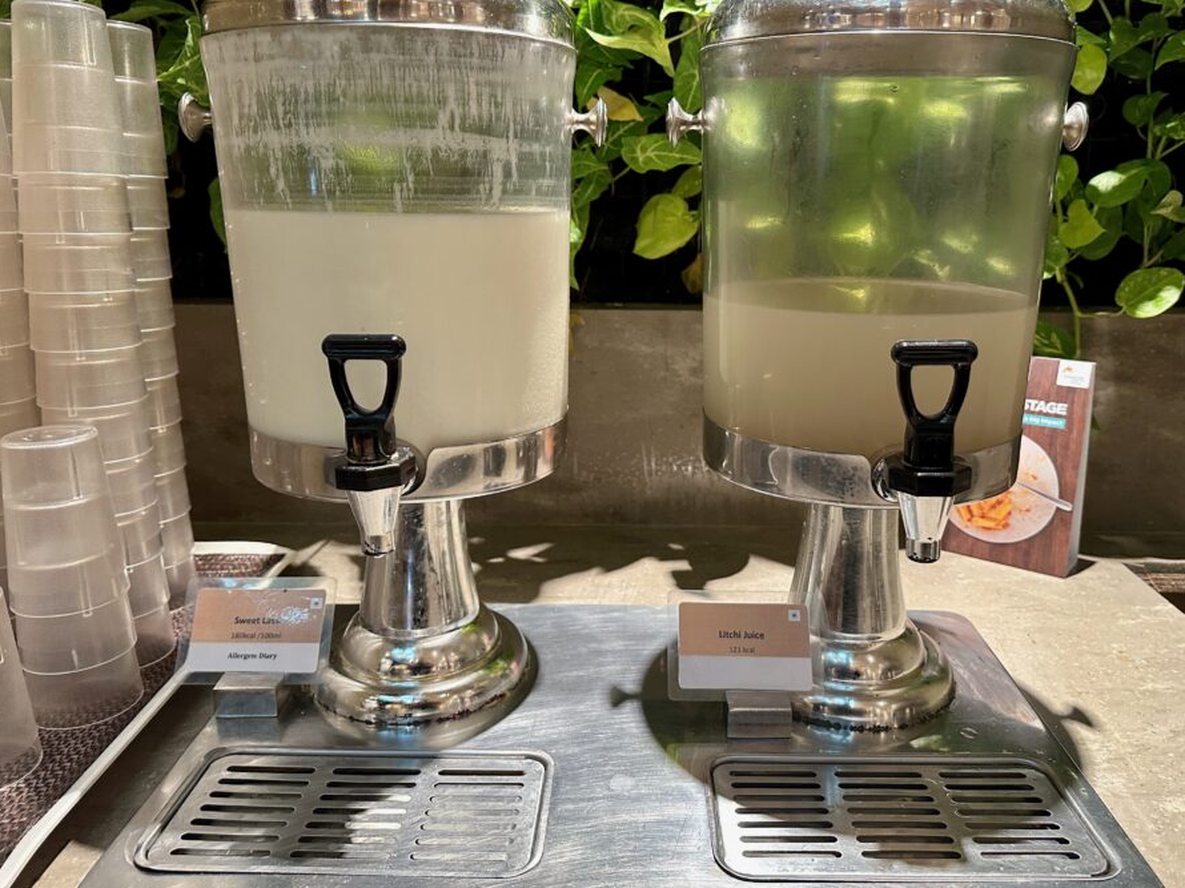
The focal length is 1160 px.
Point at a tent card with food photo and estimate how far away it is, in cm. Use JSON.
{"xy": [1039, 481], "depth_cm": 97.7}
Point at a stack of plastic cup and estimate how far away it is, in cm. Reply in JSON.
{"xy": [155, 288], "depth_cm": 86.9}
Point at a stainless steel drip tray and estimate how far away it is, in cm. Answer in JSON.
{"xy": [356, 815], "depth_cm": 64.8}
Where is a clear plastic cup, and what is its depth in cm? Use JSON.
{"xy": [63, 89], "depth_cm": 74.3}
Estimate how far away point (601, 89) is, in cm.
97.3
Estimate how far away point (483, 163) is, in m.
0.64
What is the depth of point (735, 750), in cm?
70.4
